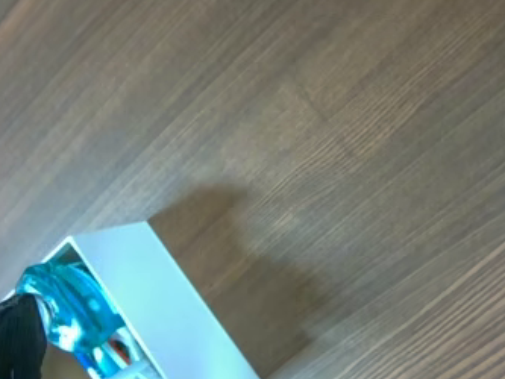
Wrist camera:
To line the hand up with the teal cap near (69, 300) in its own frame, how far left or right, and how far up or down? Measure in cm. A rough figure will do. left 16 centimetres and down 18 centimetres
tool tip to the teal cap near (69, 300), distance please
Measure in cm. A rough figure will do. 31 centimetres
